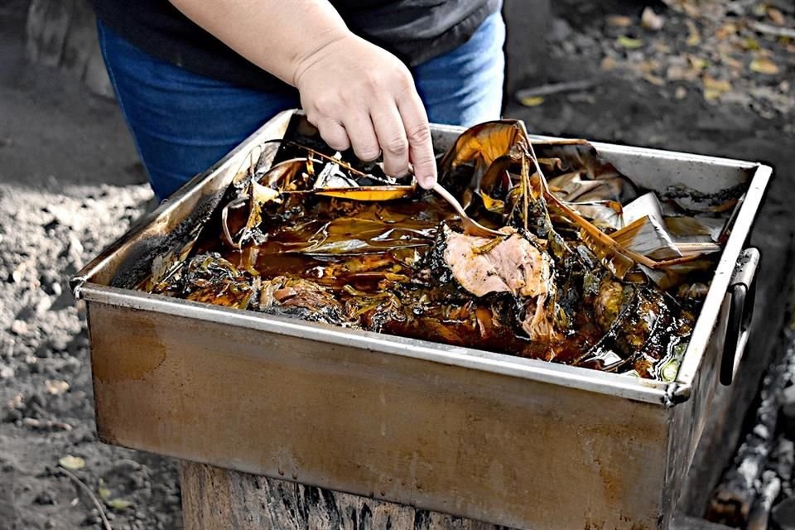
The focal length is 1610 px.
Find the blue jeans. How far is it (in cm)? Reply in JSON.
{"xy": [233, 112], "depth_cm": 172.4}
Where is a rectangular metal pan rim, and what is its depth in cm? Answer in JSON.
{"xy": [395, 346], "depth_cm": 122.2}
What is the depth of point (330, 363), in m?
1.251
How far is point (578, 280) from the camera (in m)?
1.382
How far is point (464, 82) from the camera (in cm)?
179.4
